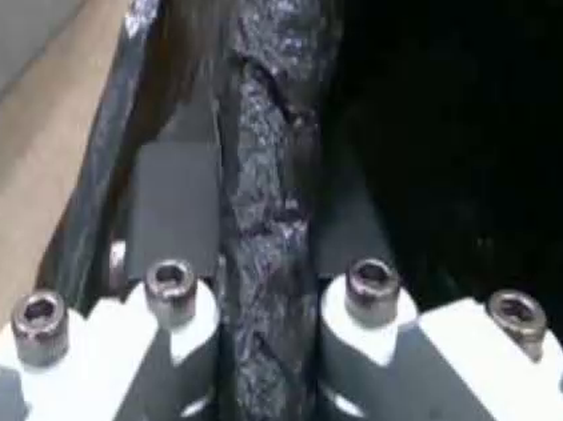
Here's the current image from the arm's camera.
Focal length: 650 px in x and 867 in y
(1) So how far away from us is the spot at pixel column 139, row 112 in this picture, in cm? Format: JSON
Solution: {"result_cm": 14.8}
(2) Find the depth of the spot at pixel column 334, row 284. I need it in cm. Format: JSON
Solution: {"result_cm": 9.9}
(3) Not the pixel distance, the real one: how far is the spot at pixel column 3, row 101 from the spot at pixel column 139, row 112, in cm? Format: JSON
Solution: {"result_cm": 56.6}
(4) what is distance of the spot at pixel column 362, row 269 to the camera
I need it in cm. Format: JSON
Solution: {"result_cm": 9.8}
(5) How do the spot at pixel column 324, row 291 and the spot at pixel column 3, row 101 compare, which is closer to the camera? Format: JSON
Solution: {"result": "spot at pixel column 324, row 291"}
